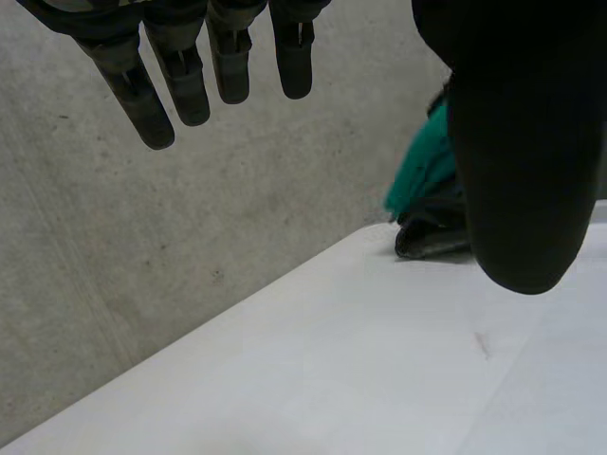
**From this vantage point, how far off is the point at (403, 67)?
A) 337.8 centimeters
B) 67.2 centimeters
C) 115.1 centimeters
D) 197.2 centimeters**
C

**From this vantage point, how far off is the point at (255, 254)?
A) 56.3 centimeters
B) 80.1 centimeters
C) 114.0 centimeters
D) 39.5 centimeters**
B

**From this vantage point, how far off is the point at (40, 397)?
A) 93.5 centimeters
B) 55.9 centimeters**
B

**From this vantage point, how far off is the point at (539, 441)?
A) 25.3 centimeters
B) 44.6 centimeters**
A

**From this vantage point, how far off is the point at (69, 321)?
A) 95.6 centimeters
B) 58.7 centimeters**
B

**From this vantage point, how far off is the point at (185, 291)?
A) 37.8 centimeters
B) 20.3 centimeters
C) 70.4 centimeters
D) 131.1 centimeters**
C

